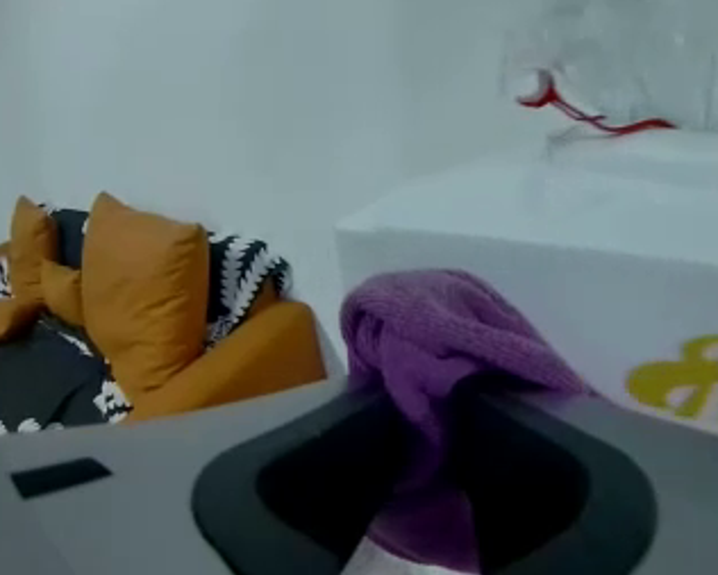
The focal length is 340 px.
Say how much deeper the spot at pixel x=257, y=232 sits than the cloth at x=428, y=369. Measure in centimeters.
57.8 centimetres
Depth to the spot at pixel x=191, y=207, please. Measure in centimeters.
74.5 centimetres
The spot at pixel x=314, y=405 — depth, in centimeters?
9.0 centimetres
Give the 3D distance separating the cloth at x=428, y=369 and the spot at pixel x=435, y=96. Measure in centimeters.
40.8 centimetres
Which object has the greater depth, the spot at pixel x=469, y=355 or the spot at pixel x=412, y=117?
The spot at pixel x=412, y=117
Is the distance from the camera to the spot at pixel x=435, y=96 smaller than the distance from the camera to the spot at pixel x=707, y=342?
No
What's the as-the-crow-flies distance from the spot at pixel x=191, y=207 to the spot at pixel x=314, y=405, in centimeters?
77.4 centimetres
